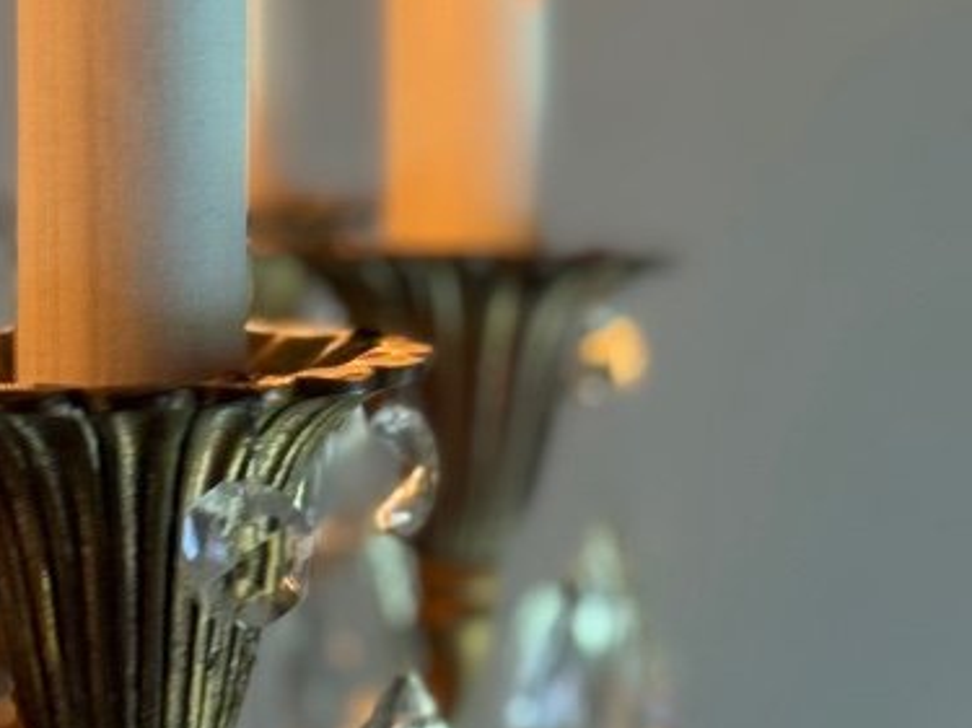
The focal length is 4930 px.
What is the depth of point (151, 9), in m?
0.544
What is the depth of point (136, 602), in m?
0.540
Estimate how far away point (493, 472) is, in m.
0.678
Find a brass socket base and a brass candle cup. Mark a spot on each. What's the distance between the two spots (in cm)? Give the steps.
Brass socket base: at (115, 527), depth ≈ 53.6 cm
Brass candle cup: at (480, 397), depth ≈ 67.0 cm
Offset in the image plane ≈ 3.8 cm
Depth offset = 67.0 - 53.6 = 13.4 cm
Distance = √(offset in the image plane² + depth offset²) = √(3.8² + 13.4²) = 13.9 cm
